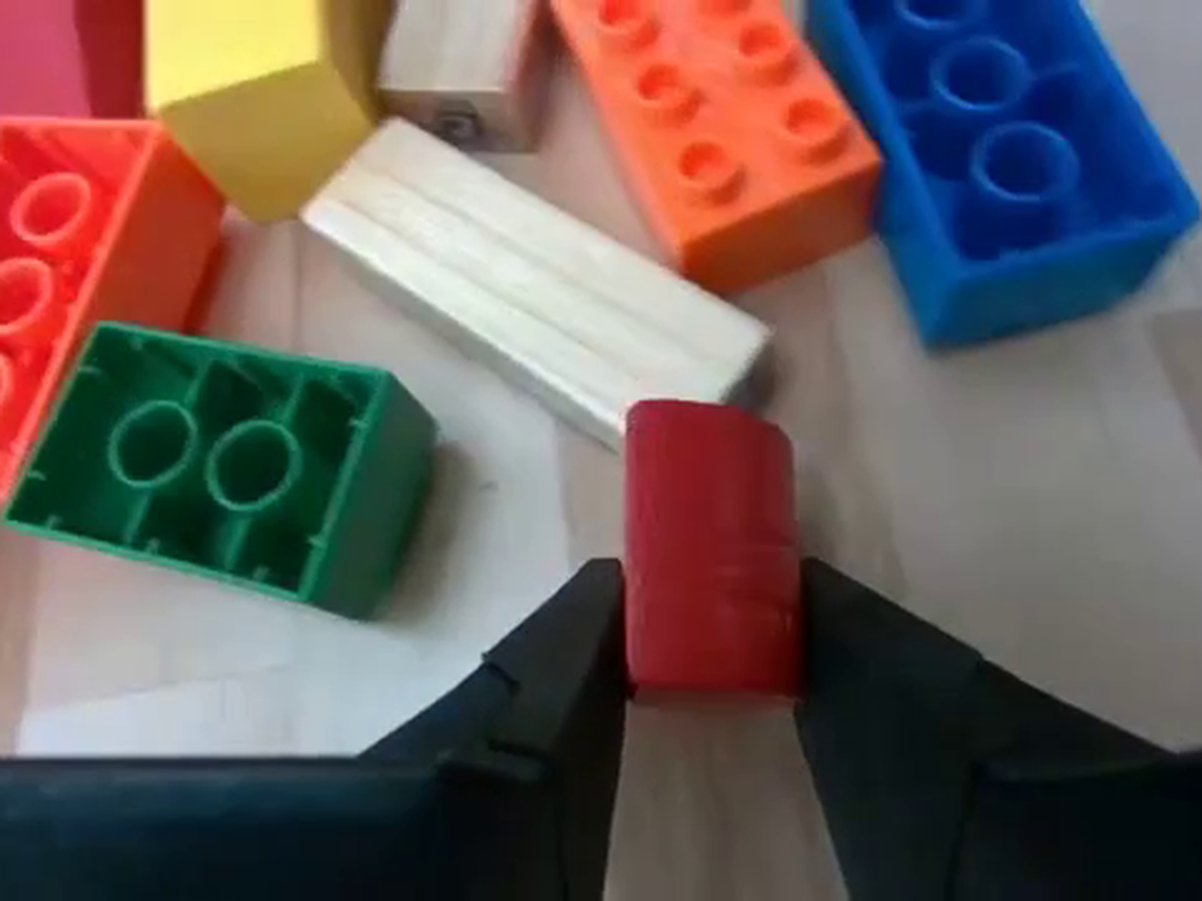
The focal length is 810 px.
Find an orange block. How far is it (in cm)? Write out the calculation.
Location: (712, 113)
Edge pixels: (622, 161), (821, 66)
Size in pixels = sqrt((821 - 622)**2 + (161 - 66)**2) = 221 px
Physical size ~ 3.2 cm
Distance = focal length * physical size / size in pixels = 810 * 3.2 / 221 = 11.7 cm
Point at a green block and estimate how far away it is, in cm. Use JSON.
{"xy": [221, 469], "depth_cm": 10.8}
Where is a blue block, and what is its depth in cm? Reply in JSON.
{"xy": [1007, 156], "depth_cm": 11.0}
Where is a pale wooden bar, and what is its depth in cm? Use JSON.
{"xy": [532, 261], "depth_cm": 12.1}
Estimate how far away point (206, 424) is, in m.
0.11
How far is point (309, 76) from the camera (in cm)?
12.3
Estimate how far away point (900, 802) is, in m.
0.07
